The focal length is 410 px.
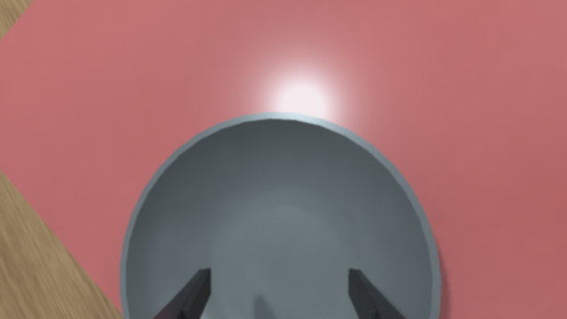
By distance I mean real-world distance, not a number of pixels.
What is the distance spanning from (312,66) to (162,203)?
0.10 meters

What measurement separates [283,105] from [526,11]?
12.3 centimetres

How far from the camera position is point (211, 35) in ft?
0.75

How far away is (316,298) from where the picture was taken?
0.625ft

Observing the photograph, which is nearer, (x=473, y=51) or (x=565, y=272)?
(x=565, y=272)

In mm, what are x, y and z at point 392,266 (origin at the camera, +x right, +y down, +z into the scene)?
(46, 45, 176)

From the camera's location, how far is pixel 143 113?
23.1 cm

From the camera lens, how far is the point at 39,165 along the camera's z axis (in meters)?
0.24

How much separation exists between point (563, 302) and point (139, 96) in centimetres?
22.8

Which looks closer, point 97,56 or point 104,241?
point 104,241

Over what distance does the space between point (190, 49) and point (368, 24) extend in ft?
0.32

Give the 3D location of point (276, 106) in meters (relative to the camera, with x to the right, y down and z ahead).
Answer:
(-0.003, -0.027, 0.214)

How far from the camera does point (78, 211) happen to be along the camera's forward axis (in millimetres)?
231

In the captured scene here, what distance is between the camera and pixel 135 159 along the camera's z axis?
8.96 inches

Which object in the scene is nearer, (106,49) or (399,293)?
(399,293)

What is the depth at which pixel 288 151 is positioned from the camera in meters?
0.19

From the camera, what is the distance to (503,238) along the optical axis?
18.1cm
